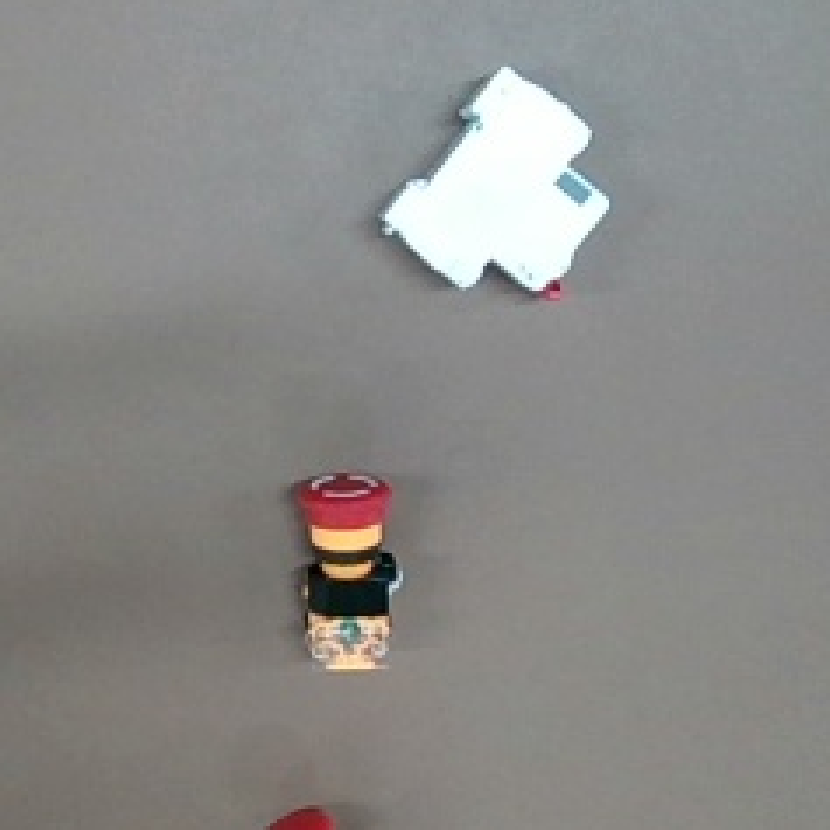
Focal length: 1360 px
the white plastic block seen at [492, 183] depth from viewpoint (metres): 0.519
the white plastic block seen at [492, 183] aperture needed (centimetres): 7.9
